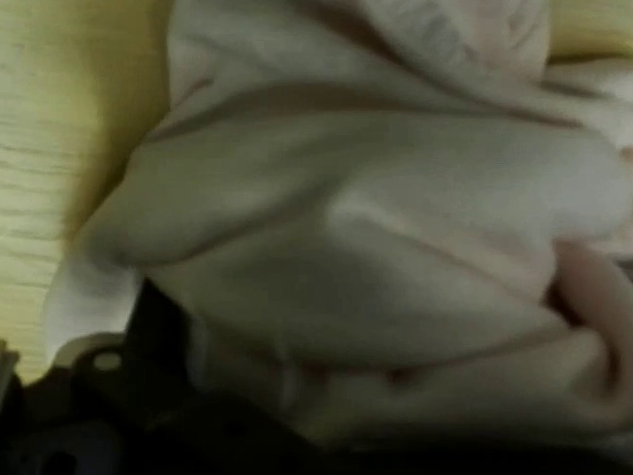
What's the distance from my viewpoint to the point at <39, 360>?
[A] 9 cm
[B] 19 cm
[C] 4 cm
B
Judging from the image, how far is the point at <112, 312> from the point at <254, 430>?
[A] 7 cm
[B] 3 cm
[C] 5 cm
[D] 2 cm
A
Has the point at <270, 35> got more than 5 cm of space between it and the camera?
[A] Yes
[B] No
A
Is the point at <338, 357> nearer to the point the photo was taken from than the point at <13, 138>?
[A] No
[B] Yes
B
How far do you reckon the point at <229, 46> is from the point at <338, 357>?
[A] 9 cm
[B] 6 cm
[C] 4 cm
B
